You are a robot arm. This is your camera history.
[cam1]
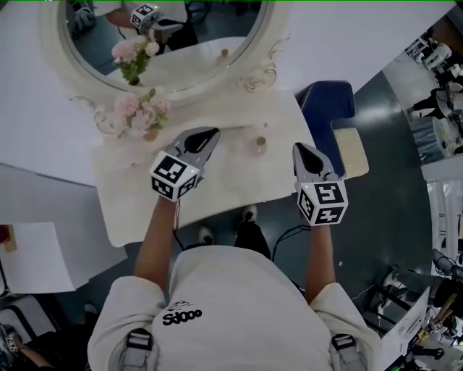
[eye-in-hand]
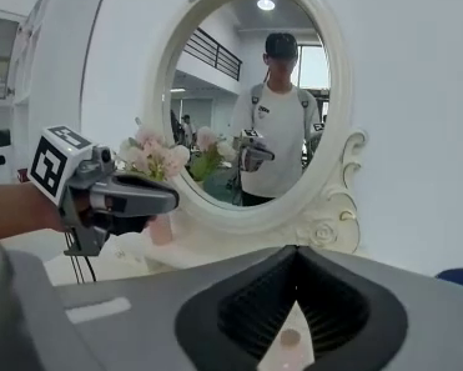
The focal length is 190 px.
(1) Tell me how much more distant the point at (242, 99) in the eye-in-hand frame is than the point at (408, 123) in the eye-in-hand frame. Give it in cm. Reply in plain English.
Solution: That's about 18 cm.
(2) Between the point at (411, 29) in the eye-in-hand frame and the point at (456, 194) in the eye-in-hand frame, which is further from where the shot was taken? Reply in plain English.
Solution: The point at (456, 194) in the eye-in-hand frame.
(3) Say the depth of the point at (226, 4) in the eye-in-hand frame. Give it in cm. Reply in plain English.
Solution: 37 cm or so.
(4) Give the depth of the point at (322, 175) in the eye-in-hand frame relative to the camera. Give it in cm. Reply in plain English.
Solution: Roughly 35 cm.
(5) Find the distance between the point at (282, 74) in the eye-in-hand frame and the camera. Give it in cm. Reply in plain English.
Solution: Maybe 37 cm.
